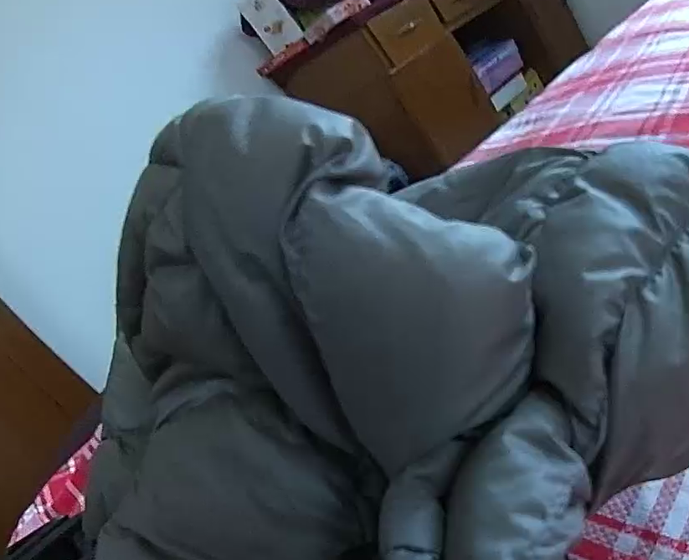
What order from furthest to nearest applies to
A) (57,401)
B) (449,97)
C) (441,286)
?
(449,97)
(57,401)
(441,286)

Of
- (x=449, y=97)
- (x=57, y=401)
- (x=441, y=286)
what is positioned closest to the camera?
(x=441, y=286)

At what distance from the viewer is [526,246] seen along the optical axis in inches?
3.85

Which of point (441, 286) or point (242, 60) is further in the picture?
point (242, 60)

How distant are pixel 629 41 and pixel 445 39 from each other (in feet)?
3.741

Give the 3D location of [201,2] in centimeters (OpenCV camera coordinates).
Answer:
(-54.2, -99.9, 163.1)

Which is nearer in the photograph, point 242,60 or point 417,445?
point 417,445

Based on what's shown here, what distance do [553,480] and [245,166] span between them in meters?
0.080

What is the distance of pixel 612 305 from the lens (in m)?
0.085

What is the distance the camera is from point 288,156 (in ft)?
0.324

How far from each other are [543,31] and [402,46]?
705 millimetres

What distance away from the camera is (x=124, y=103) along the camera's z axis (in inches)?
60.67

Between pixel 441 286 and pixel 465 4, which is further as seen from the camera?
pixel 465 4

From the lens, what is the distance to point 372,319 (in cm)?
8.8

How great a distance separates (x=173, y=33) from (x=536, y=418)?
6.135 feet

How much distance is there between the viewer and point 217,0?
1661mm

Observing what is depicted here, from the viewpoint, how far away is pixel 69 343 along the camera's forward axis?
148.7 cm

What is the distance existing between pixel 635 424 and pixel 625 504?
0.104m

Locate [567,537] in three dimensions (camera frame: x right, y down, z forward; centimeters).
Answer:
(3.5, 4.1, 7.0)

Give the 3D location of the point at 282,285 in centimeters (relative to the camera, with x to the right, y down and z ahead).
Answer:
(-1.1, 0.1, 9.5)

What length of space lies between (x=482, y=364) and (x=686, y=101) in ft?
1.265

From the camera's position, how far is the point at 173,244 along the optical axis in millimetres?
103

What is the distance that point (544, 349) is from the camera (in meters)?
0.090
